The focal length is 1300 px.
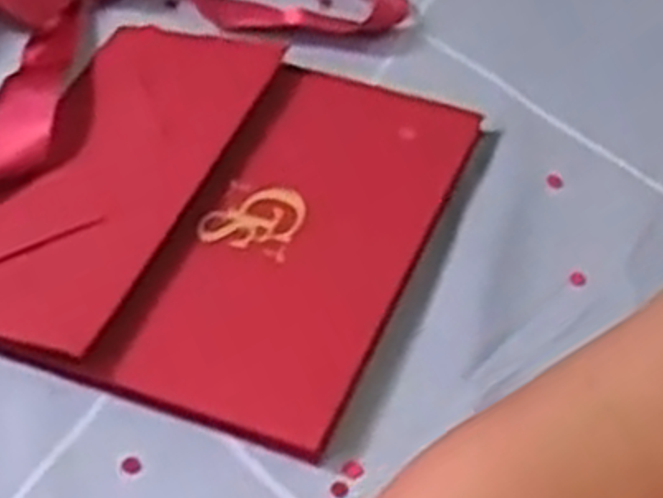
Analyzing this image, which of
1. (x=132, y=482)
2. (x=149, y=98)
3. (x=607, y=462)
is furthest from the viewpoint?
(x=149, y=98)

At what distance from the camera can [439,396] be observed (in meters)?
0.37

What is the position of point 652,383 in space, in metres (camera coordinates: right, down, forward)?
(0.054, 0.023, 0.217)

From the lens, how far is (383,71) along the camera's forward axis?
460 mm

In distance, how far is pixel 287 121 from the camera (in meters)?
0.43

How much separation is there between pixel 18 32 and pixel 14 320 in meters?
0.14

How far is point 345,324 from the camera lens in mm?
381

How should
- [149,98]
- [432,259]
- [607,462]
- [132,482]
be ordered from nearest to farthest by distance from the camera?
[607,462] → [132,482] → [432,259] → [149,98]

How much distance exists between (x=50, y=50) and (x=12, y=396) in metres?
0.15

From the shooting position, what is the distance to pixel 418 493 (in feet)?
0.70

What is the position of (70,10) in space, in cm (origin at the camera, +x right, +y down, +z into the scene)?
(-9.5, -8.7, 48.1)

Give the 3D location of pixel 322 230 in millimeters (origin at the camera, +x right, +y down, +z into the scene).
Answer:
(-3, -6, 402)

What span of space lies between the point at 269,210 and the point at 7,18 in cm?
14.3

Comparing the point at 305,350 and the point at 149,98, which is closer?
the point at 305,350

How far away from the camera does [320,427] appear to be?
0.36 meters

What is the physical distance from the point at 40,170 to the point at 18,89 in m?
0.03

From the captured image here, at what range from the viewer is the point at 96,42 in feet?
1.56

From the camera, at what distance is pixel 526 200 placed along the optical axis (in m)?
0.42

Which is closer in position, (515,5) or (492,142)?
(492,142)

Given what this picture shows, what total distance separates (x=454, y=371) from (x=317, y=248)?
5.8 cm

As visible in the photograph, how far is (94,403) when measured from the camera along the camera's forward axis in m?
0.37

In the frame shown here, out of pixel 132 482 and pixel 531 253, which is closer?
pixel 132 482

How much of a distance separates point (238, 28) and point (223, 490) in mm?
188
